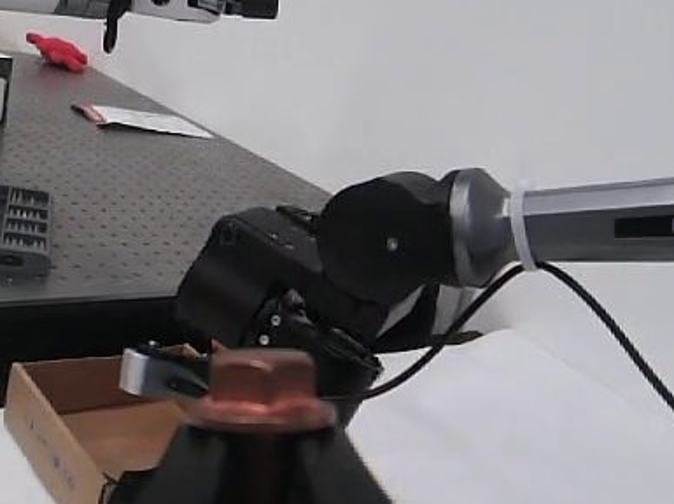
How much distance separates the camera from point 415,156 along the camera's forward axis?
1.119 meters

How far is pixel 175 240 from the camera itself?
34.60 inches

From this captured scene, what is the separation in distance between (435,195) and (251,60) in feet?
3.278

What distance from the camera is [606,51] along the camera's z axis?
3.009 ft

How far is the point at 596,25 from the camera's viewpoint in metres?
0.924

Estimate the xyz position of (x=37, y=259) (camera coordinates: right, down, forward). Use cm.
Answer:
(-25.2, 0.7, 70.8)

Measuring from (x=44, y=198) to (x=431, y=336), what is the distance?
0.469 meters

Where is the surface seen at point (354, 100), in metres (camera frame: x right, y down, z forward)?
(0.023, -0.207, 1.188)

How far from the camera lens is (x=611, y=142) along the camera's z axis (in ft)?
3.011

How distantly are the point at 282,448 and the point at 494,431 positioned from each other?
707mm

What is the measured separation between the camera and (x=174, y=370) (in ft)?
1.404

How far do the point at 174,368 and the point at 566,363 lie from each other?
63.5cm

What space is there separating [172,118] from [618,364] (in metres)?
0.829

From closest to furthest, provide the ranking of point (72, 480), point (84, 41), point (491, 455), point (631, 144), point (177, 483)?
point (177, 483) → point (72, 480) → point (491, 455) → point (631, 144) → point (84, 41)

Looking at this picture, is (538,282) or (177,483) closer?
(177,483)

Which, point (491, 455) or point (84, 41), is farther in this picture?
point (84, 41)

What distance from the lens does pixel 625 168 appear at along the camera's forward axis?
2.980 ft

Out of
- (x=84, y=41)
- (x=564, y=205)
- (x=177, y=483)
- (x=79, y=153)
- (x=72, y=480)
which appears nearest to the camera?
(x=177, y=483)

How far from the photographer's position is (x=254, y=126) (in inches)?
53.38

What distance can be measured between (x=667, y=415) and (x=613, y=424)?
0.208 feet

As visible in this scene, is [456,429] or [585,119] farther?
[585,119]

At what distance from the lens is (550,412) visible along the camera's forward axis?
85.3 centimetres

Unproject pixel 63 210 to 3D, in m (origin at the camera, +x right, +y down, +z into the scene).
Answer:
(-0.283, -0.043, 0.874)
